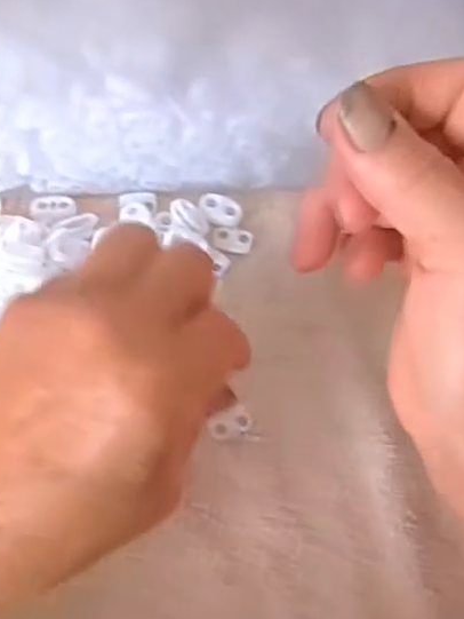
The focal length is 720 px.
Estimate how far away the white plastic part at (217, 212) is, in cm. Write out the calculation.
Edges: (200, 208), (242, 208)
Real span ~ 2.1 cm
Span in pixels = 242 - 200 = 42 px
Distance = focal length * real span / span in pixels = 720 * 2.1 / 42 = 36.0 cm
